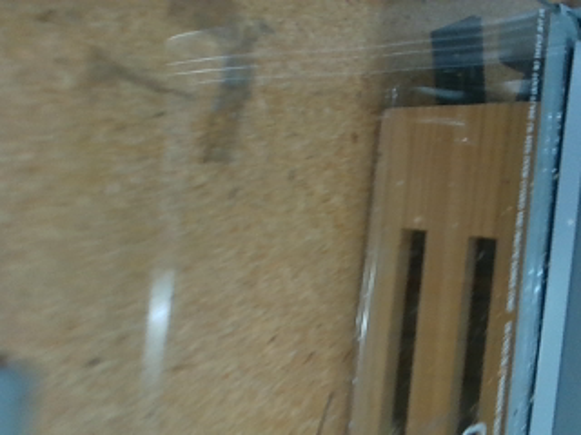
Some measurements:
As seen in the photo, which lies farther from the camera: the wooden table located at (91, 272) or the point at (298, 189)?
=> the point at (298, 189)
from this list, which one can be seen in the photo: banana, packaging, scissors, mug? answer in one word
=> packaging
Depth reading at the point at (166, 75)?
=> 13.7 cm
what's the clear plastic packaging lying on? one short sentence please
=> it's lying on a speckled tan wooden surface.
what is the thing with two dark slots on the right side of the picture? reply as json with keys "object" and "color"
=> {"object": "slotted wooden piece", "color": "light brown"}
